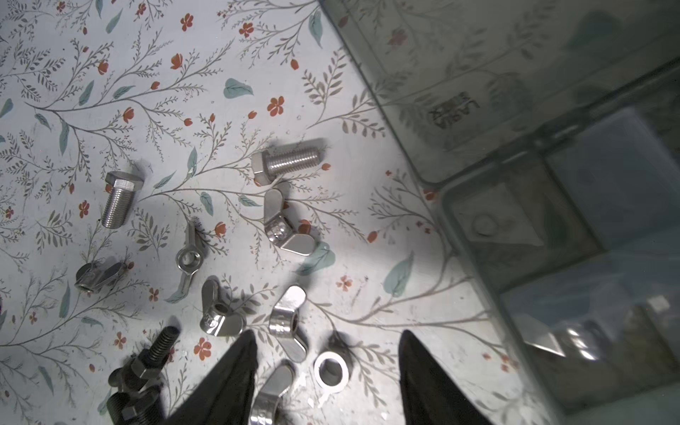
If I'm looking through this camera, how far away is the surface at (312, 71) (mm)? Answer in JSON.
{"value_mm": 199}

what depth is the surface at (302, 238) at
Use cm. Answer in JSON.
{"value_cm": 17.8}

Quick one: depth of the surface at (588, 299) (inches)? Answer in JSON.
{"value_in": 5.3}

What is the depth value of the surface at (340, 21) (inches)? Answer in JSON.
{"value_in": 7.7}

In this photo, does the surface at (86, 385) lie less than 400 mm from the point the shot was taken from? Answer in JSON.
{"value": true}

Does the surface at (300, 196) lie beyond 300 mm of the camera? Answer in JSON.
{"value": false}

